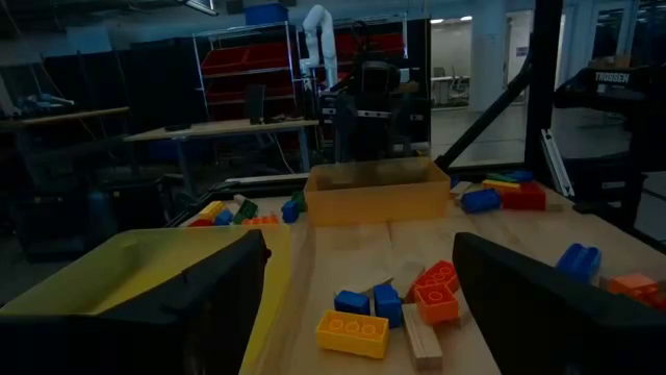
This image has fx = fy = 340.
Q: From where the camera stands, is the surface at x=194, y=296 or the surface at x=171, y=78 closer?
A: The surface at x=194, y=296
Q: Estimate the real-world distance between the surface at x=454, y=271 and the surface at x=219, y=171. [m]
A: 4.00 metres
Q: Depth reading at the surface at x=494, y=341 in m?
A: 0.09 metres
Q: How far does the surface at x=123, y=33 lie from the point of view of this shot in m?
A: 3.72 metres
Q: In this picture, how far from the camera is the surface at x=454, y=271 in m?
A: 0.39 metres
Q: The surface at x=123, y=33 and the surface at x=171, y=78: distance in m?
A: 0.71 metres
Q: what depth is the surface at x=242, y=47 at
[m]
A: 3.80 metres
